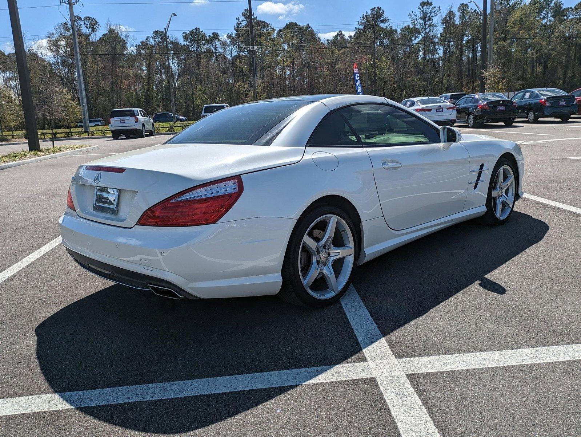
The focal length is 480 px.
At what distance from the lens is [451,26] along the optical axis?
2788 inches

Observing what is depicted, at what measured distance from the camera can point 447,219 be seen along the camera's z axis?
4.56m

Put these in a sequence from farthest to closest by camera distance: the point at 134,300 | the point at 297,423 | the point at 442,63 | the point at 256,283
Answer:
the point at 442,63 → the point at 134,300 → the point at 256,283 → the point at 297,423

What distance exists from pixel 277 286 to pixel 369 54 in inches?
2720

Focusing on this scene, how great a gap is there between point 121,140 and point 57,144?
3308 millimetres

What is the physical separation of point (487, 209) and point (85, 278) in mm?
4076

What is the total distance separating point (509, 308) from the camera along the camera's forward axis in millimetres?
3359

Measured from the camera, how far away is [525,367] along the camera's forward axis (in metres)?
2.62

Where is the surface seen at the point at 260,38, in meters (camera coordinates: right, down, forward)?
(-3.46, -20.47, 55.25)

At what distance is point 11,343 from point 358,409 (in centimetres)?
226

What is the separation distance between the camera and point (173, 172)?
9.55 feet

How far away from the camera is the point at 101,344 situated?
3.07 meters

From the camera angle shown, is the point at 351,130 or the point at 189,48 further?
the point at 189,48

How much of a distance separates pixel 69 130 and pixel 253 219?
38362 mm

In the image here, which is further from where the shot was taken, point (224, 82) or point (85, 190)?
point (224, 82)

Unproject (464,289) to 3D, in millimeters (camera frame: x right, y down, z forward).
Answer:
(1337, 543, 3721)

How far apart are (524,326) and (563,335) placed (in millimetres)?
222

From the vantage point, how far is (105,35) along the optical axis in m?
66.8

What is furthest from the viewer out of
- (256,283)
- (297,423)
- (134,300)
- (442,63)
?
(442,63)

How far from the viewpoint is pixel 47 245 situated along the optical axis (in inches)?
209

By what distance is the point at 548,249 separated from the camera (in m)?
4.56

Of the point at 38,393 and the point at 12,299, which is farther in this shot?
the point at 12,299

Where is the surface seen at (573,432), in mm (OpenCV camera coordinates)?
(1225, 924, 2098)
